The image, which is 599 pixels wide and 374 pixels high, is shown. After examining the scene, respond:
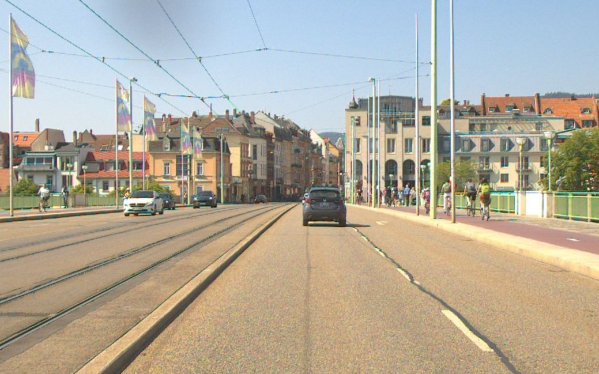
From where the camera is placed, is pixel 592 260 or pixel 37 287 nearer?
pixel 37 287

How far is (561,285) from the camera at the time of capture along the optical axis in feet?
48.0

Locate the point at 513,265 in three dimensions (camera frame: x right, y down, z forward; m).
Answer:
(4.22, 1.47, 18.29)

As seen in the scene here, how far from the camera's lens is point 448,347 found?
883cm

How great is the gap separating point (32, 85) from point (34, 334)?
41.8 m

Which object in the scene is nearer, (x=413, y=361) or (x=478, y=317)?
(x=413, y=361)

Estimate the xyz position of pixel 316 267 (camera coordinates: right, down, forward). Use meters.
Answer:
(0.32, 1.42, 17.14)

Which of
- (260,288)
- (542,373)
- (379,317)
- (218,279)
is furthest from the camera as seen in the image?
(218,279)

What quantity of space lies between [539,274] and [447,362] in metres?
8.81

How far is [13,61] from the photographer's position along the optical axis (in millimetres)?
48402

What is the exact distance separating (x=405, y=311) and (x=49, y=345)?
14.9 feet

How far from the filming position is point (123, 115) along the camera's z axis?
7484 cm

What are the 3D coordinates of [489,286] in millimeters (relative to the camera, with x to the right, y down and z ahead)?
(2939, 1468, 14369)

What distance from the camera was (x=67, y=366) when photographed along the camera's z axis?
7246 millimetres

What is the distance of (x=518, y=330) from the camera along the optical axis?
10013 mm

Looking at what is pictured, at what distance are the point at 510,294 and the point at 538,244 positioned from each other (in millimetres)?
8827

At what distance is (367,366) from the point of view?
7.88 metres

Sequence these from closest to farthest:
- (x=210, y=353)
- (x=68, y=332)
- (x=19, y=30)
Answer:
(x=210, y=353), (x=68, y=332), (x=19, y=30)

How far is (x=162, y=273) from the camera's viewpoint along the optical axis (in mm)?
15010

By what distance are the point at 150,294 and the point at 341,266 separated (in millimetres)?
5990

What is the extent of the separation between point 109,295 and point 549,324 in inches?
219

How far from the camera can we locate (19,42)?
159 ft

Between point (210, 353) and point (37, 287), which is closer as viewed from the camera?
point (210, 353)
